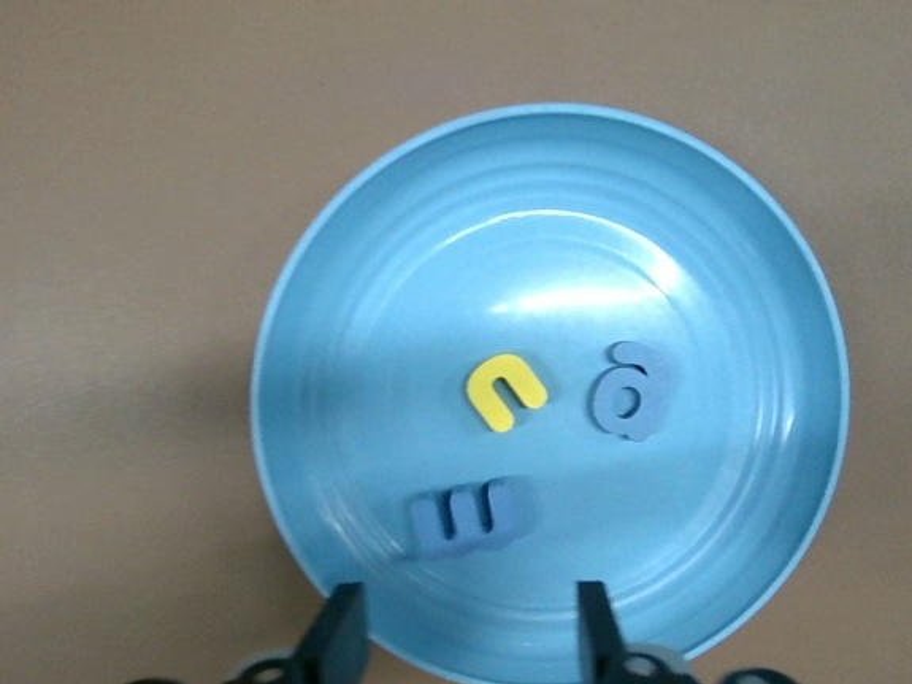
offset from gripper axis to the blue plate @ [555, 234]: Right by 2.7 centimeters and up by 10.5 centimeters.
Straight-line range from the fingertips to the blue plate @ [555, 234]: 12.5 centimeters.
